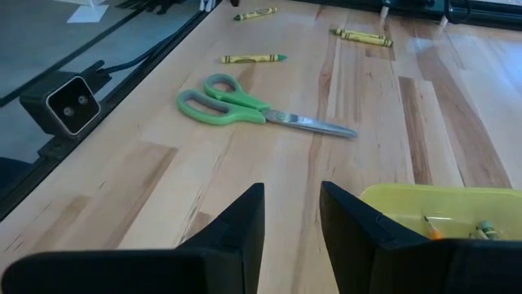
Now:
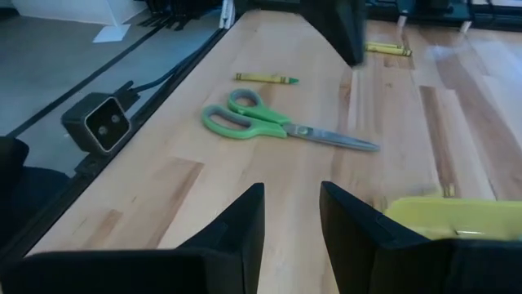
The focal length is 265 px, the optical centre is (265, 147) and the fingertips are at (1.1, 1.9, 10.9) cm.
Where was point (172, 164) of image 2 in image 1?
[145, 149]
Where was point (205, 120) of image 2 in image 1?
[181, 105]
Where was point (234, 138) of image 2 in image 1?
[211, 123]
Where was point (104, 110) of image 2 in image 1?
[70, 90]
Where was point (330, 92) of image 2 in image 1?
[311, 80]
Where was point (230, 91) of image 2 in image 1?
[207, 77]
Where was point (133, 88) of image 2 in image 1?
[104, 68]
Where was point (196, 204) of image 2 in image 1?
[170, 190]
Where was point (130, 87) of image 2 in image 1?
[101, 67]
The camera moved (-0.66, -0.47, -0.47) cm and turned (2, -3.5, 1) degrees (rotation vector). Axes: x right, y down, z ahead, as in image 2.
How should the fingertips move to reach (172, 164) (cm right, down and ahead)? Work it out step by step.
In image 1: (145, 149)
Lens distortion: small
Without the rotation = (145, 149) rotated by (-2, 3.5, -1) degrees = (164, 160)
Disparity in x = 164 - 172 = -8 px, too small to triangulate
Estimated depth ≈ 25.9 cm
Right of the camera = (x - centre x) · depth / focal length = (172 - 265) · 25.9 / 265 = -9.1 cm
Down from the camera = (y - centre y) · depth / focal length = (164 - 147) · 25.9 / 265 = 1.7 cm
Offset = (right, down, depth) - fingertips = (-9.1, 1.7, 25.9) - (1.1, 1.9, 10.9) = (-10.2, -0.2, 15.0) cm
If I closed now, would that point be between the fingertips? no
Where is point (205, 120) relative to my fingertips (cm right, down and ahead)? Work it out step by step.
In image 1: (181, 105)
Lens distortion: small
Without the rotation = (181, 105) rotated by (-2, 3.5, -1) degrees = (198, 116)
Disparity in x = 198 - 205 = -7 px, too small to triangulate
Estimated depth ≈ 29.6 cm
Right of the camera = (x - centre x) · depth / focal length = (205 - 265) · 29.6 / 265 = -6.7 cm
Down from the camera = (y - centre y) · depth / focal length = (120 - 147) · 29.6 / 265 = -3.0 cm
Offset = (right, down, depth) - fingertips = (-6.7, -3.0, 29.6) - (1.1, 1.9, 10.9) = (-7.8, -4.9, 18.7) cm
If I closed now, would that point be between the fingertips? no
